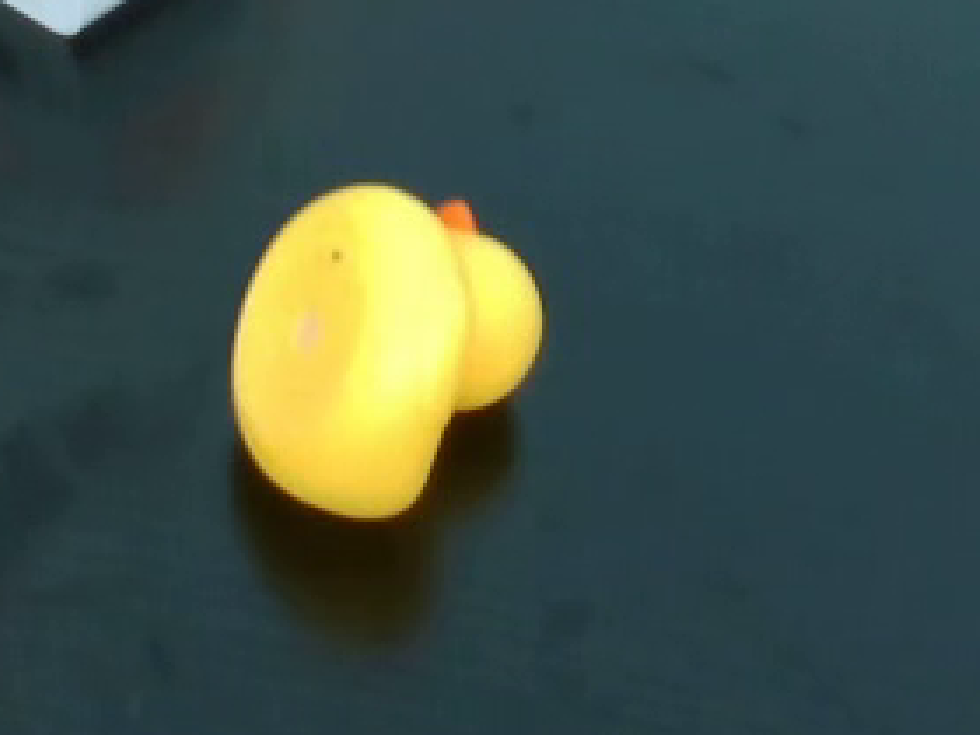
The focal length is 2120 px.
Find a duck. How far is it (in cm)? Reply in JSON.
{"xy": [372, 344], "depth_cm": 32.7}
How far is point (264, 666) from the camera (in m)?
0.322
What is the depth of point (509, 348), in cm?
35.3
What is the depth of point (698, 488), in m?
0.362
